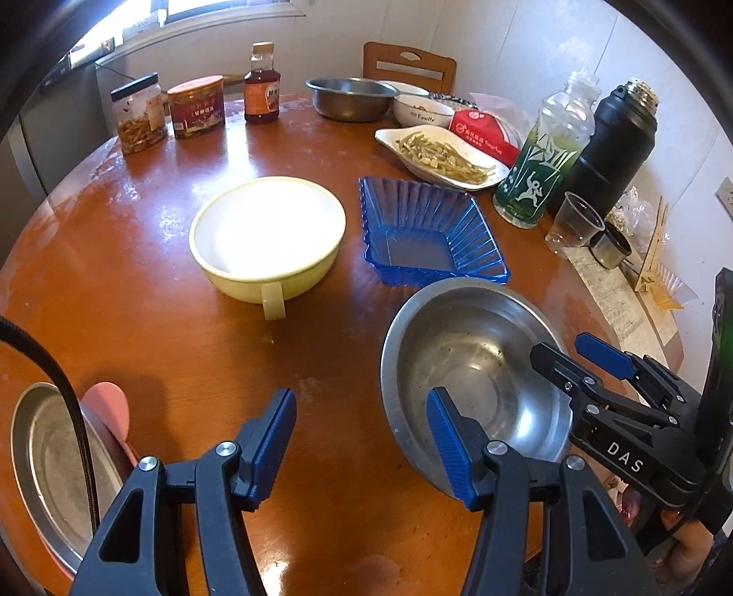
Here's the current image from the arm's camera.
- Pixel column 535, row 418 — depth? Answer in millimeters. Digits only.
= 167
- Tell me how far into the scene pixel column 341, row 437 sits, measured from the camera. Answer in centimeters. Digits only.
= 16.2
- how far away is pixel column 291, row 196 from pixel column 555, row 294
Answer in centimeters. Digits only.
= 28.9
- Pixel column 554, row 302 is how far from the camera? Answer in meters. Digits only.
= 0.253
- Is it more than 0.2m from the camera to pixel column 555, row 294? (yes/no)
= Yes
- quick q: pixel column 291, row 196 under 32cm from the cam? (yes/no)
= Yes
